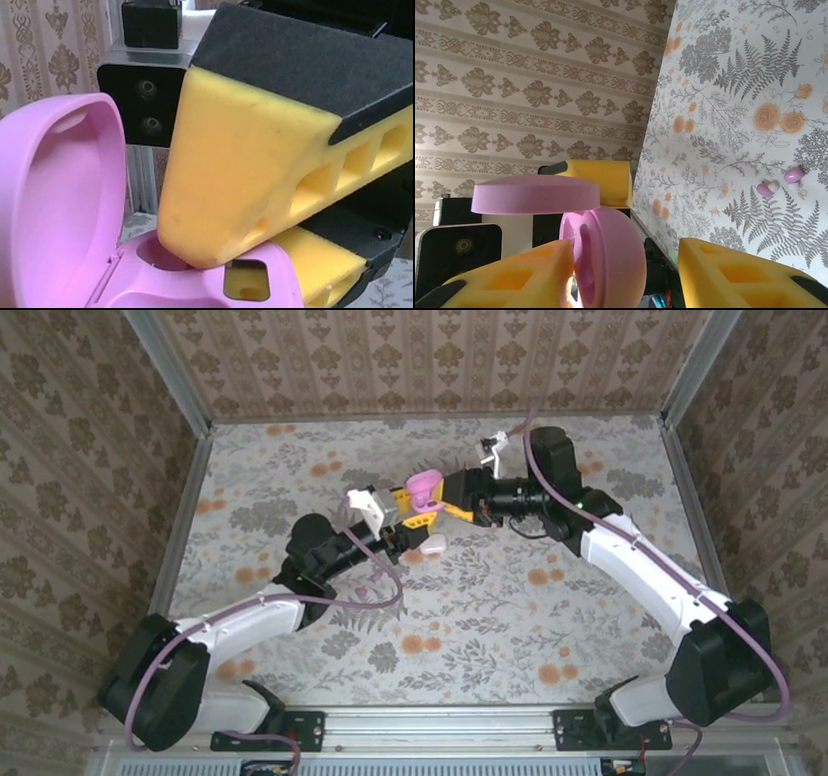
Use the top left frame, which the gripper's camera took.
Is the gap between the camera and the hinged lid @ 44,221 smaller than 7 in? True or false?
true
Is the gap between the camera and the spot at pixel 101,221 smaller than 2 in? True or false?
false
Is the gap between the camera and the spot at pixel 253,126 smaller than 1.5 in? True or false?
false
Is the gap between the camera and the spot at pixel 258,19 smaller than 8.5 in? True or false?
true
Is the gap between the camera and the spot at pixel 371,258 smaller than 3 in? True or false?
false
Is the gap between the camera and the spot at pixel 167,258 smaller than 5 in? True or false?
true
